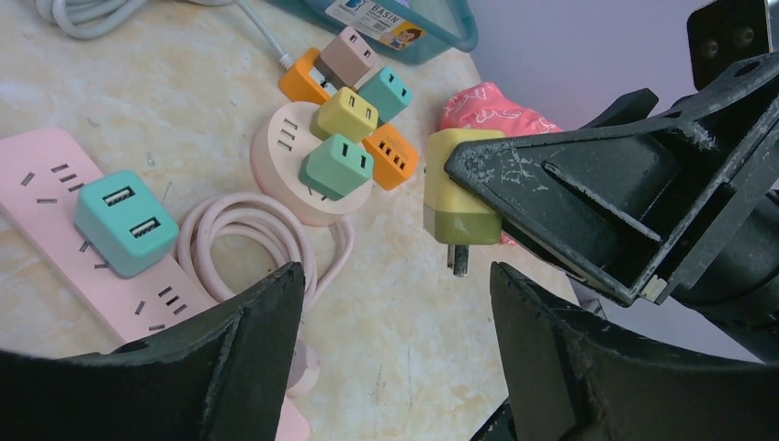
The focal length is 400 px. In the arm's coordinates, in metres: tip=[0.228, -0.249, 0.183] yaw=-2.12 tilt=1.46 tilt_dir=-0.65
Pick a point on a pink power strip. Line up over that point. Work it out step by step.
Pink power strip: pixel (141, 303)
Where the gripper would land: (221, 353)
Offset right in the image ~ -0.058 m
Offset up in the image ~ 0.010 m
Image right, in the arm's axes = (cos(yaw), sin(yaw)) = (cos(-2.12), sin(-2.12)) = (-0.522, -0.853)
Image up, in the arm's axes = (-sin(yaw), cos(yaw)) = (0.853, -0.522)
Move = offset right * image right + offset up * image up = -0.058 * (-0.522, -0.853) + 0.010 * (0.853, -0.522) = (0.039, 0.044) m
New position = tip + move = (0.228, -0.249) + (0.039, 0.044) = (0.267, -0.205) m
Length of the move = sqrt(0.039**2 + 0.044**2) = 0.059 m
Lined up to begin with (within 0.02 m)? 0.059 >= 0.02, so no
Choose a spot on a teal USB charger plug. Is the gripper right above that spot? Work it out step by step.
Teal USB charger plug: pixel (125, 224)
Where the gripper would land: (221, 353)
Offset right in the image ~ -0.082 m
Offset up in the image ~ 0.030 m
Image right, in the arm's axes = (cos(yaw), sin(yaw)) = (cos(-2.12), sin(-2.12)) = (-0.522, -0.853)
Image up, in the arm's axes = (-sin(yaw), cos(yaw)) = (0.853, -0.522)
Move = offset right * image right + offset up * image up = -0.082 * (-0.522, -0.853) + 0.030 * (0.853, -0.522) = (0.068, 0.054) m
New position = tip + move = (0.228, -0.249) + (0.068, 0.054) = (0.296, -0.195) m
Length of the move = sqrt(0.068**2 + 0.054**2) = 0.087 m
Lined up (within 0.02 m)? 0.087 >= 0.02, so no
